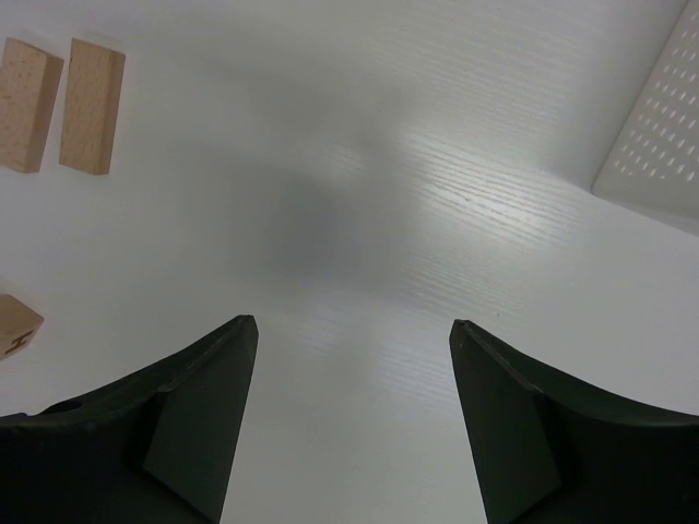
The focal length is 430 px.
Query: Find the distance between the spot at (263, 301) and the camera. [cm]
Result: About 29.3 centimeters
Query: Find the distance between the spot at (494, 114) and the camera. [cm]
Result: About 25.4 centimeters
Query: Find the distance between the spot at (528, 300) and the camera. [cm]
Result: About 28.4 centimeters
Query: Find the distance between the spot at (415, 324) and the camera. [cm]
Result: About 29.2 centimeters
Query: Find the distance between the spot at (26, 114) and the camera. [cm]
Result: About 25.6 centimeters
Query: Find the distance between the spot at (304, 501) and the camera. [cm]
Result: About 33.7 centimeters
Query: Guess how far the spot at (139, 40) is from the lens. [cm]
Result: About 25.2 centimeters
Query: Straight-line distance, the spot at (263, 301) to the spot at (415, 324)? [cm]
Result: About 10.4 centimeters
